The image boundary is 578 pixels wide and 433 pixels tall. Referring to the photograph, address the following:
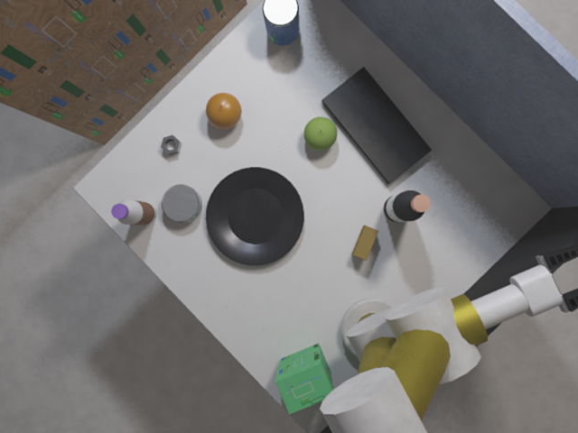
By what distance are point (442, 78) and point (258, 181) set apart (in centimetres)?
43.9

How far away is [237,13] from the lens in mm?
1825

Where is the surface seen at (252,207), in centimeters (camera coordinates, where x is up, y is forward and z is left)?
(2.1, 108.2, 8.2)

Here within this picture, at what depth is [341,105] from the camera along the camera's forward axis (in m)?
1.063

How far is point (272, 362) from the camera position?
3.530 feet

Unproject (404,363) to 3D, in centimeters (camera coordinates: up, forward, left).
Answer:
(-19.5, 64.7, -15.3)

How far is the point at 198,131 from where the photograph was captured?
109.5 cm

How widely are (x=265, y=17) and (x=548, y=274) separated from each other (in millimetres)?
703

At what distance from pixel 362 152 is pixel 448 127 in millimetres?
196

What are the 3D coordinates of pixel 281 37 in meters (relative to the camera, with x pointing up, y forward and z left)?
(0.383, 1.041, 0.017)

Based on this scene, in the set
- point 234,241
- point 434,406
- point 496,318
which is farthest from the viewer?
point 434,406

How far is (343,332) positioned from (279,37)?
64.5 centimetres

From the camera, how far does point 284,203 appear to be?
107.7 cm

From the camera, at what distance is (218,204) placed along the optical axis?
107.6 cm

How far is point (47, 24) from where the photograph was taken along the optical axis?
3.691 ft

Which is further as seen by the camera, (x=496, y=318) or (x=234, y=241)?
(x=234, y=241)

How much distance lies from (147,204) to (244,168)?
0.224 metres

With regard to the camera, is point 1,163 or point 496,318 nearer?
point 496,318

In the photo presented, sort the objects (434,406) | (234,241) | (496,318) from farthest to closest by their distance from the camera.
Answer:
(434,406) > (234,241) > (496,318)

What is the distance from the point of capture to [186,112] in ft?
3.598

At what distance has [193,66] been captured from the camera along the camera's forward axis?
1.830 m

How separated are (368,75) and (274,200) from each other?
34.3 cm
